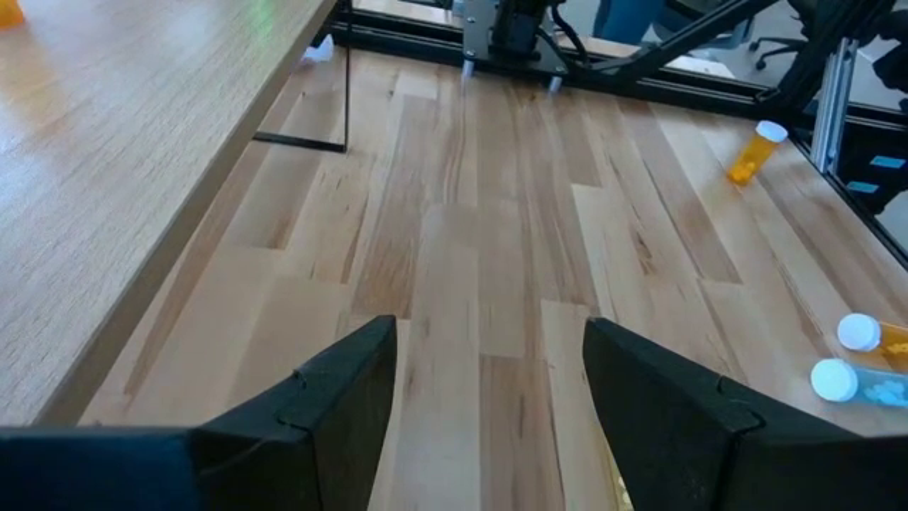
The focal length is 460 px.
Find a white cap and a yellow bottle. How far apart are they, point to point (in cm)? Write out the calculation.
White cap: pixel (833, 376), depth ≈ 29.5 cm
Yellow bottle: pixel (771, 135), depth ≈ 43.2 cm
Difference in the image plane ≈ 20.1 cm
Depth difference = 43.2 - 29.5 = 13.7 cm
Straight-line distance = sqrt(difference in the image plane^2 + depth difference^2) = sqrt(20.1^2 + 13.7^2) = 24.3 cm
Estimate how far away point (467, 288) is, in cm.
31.6
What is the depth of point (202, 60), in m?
0.183
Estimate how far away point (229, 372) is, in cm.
24.7
